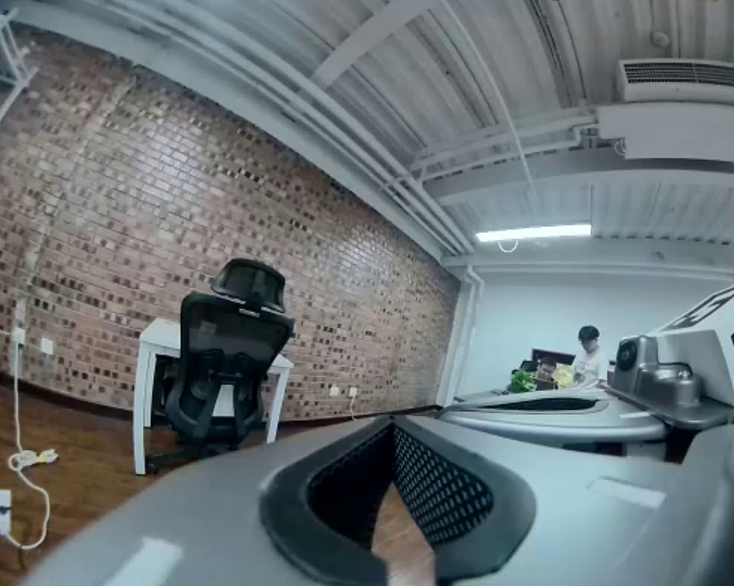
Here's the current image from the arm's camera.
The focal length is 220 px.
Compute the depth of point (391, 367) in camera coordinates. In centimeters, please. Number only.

268.1

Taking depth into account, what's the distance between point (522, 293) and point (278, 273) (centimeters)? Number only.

336.2

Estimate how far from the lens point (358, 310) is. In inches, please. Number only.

91.4

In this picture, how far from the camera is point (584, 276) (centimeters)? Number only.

238.3

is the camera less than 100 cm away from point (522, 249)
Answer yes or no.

No.

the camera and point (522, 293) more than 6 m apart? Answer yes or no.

No.

